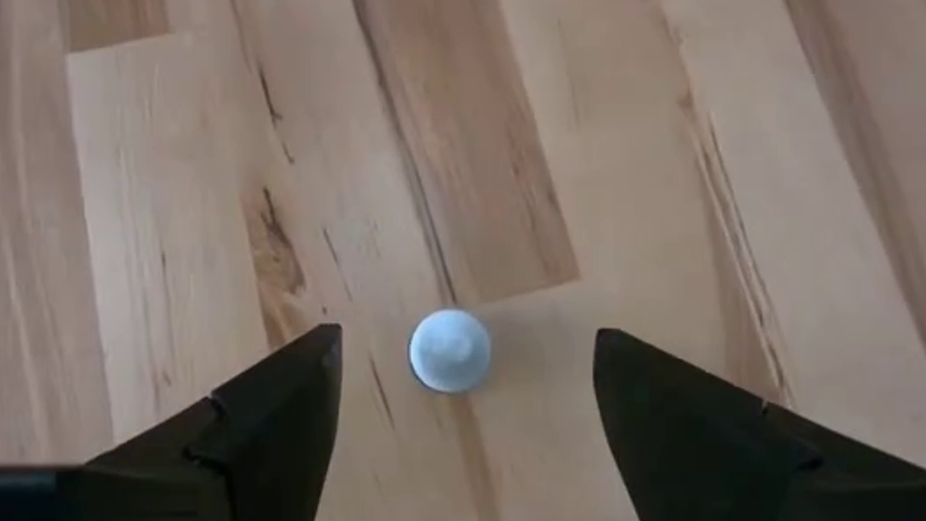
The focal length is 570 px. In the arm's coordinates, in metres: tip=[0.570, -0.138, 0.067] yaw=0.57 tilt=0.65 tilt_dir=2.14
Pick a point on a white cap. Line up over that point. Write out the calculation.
White cap: pixel (448, 348)
Where the gripper would land: (477, 361)
Error right in the picture ≈ -0.006 m
Error up in the picture ≈ 0.002 m
Picture right, in the arm's axes = (cos(yaw), sin(yaw)) = (cos(0.57), sin(0.57)) = (0.842, 0.540)
Picture up, in the arm's axes = (-sin(yaw), cos(yaw)) = (-0.540, 0.842)
Move = error right × picture right + error up × picture up = -0.006 × (0.842, 0.540) + 0.002 × (-0.540, 0.842) = (-0.006, -0.002) m
Target = tip + move = (0.570, -0.138) + (-0.006, -0.002) = (0.564, -0.140) m
Distance to move = √((-0.006)² + (-0.002)²) = 0.006 m
Lined up before moving (within 0.02 m)? 0.006 < 0.02, so yes
